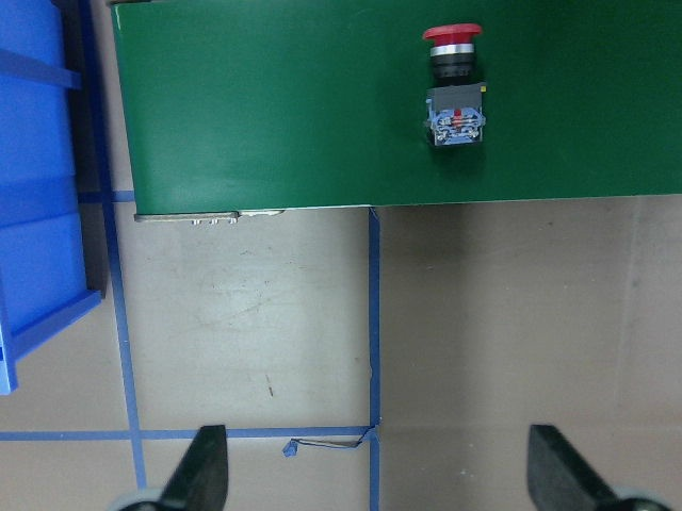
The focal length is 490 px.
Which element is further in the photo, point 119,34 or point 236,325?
point 236,325

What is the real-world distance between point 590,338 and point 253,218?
1.120 ft

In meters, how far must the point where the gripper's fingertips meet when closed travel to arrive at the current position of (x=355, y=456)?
0.373

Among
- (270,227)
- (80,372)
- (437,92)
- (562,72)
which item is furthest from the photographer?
(80,372)

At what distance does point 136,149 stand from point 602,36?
34.6 cm

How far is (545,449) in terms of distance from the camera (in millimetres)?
133

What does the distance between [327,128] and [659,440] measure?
45.8 cm

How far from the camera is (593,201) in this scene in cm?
44.7

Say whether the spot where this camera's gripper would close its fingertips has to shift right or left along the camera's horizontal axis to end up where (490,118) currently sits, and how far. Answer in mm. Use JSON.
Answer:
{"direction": "right", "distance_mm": 95}

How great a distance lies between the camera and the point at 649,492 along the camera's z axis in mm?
514

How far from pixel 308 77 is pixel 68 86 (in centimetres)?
20.0

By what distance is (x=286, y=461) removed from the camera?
19.87 inches

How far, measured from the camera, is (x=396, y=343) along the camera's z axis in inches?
18.78

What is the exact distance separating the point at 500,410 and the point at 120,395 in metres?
0.377

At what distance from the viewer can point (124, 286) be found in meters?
0.463

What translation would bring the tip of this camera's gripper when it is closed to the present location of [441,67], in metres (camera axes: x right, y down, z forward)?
(0.055, -0.189, 0.182)

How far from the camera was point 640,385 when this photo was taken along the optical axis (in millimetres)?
488

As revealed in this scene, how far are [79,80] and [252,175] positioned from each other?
0.181 m

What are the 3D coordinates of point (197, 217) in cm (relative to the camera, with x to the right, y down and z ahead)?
(-11.1, -3.0, 37.6)

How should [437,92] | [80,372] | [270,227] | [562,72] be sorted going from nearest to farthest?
1. [437,92]
2. [562,72]
3. [270,227]
4. [80,372]

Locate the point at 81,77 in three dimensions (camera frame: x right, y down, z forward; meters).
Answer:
(-0.224, -0.154, 0.421)

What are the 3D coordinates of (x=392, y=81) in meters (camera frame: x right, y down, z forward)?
(0.035, -0.127, 0.355)

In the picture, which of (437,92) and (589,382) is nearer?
(437,92)

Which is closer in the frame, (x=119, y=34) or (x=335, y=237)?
(x=119, y=34)

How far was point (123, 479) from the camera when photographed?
1.668ft

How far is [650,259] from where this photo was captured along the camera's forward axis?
460mm

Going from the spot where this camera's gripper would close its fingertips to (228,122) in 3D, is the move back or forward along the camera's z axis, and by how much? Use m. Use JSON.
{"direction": "forward", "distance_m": 0.201}
